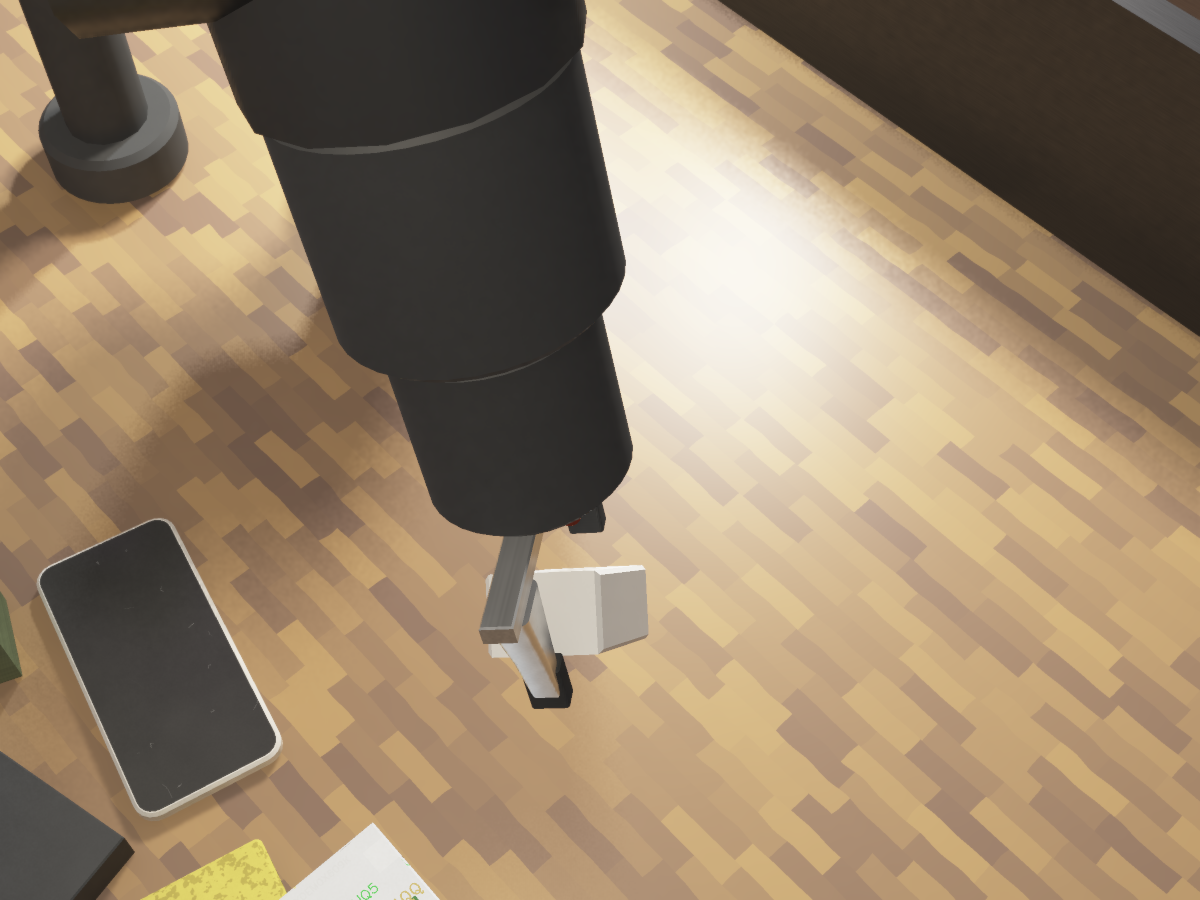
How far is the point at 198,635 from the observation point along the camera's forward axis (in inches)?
29.06

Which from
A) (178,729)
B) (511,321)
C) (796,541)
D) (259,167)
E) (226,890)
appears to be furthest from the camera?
(259,167)

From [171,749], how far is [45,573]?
0.118 meters

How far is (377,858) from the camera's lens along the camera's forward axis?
1.564 ft

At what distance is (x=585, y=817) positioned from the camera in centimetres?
70.0

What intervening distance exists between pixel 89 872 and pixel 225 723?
0.088 m

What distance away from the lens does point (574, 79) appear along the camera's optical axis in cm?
33.4

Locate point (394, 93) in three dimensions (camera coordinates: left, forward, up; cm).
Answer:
(4.1, 30.5, 7.0)

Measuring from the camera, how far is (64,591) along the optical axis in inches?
29.53

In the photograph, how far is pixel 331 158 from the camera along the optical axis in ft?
1.051

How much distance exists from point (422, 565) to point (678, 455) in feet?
0.479

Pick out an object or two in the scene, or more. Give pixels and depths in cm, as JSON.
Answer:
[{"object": "block", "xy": [590, 608], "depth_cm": 41.7}]

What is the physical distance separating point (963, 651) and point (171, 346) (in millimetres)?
449

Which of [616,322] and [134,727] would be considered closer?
[134,727]

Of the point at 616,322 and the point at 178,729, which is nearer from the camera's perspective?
the point at 178,729

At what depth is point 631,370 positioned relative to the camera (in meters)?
0.838

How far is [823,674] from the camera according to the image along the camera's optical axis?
74.0 cm

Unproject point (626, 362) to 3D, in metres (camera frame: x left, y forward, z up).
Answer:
(-0.014, 0.841, 0.048)
